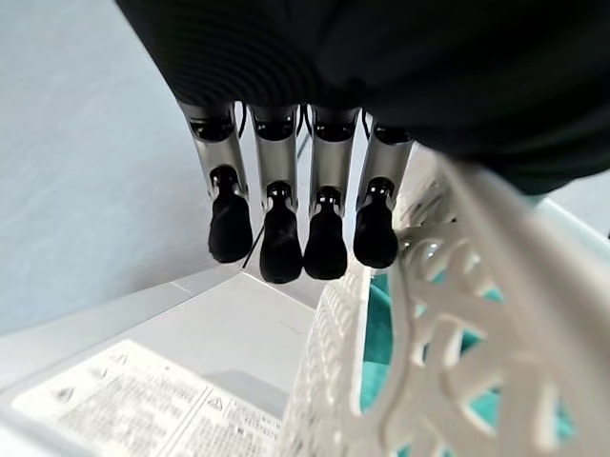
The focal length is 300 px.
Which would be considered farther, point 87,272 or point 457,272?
point 87,272

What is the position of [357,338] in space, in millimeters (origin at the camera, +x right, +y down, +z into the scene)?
(18, 36, 116)

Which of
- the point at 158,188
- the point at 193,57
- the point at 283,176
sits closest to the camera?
the point at 193,57

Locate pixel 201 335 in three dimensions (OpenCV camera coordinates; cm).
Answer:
(-8.9, 7.3, 24.1)

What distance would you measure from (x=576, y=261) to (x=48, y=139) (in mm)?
713

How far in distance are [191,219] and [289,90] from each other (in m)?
0.483

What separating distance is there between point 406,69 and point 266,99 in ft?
0.109

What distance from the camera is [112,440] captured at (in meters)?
0.137

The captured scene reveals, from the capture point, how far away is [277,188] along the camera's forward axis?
126 mm

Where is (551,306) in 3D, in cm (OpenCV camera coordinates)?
(4.4, 1.1, 5.5)

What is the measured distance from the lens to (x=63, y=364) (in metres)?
0.160

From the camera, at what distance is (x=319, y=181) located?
0.123 m

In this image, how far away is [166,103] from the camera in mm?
511

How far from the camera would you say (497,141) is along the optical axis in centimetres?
6.3

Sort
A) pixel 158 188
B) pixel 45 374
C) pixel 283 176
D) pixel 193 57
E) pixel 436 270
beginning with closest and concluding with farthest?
pixel 193 57 < pixel 436 270 < pixel 283 176 < pixel 45 374 < pixel 158 188

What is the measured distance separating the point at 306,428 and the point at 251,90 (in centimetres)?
11.5

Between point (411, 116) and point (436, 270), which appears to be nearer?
point (411, 116)

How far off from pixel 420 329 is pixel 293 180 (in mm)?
83

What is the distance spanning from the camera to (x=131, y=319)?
0.219 meters

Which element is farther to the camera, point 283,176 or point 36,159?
point 36,159

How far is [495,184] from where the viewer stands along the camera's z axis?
7.3cm

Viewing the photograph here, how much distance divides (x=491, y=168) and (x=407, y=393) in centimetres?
5.7

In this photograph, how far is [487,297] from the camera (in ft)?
0.212
